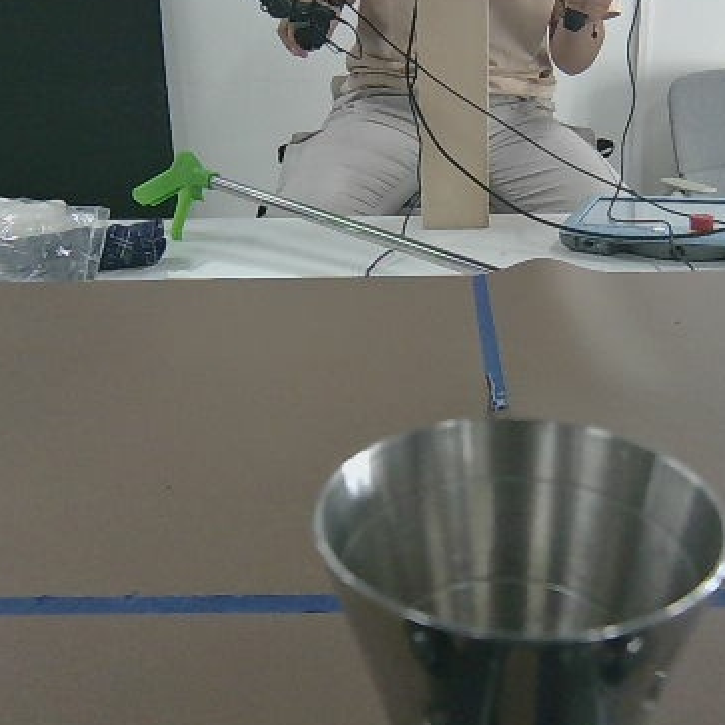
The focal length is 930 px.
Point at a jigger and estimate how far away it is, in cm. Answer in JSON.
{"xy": [525, 567], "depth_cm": 24.1}
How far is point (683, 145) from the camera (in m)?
2.377
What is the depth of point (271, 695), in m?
0.274
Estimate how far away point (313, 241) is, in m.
1.235
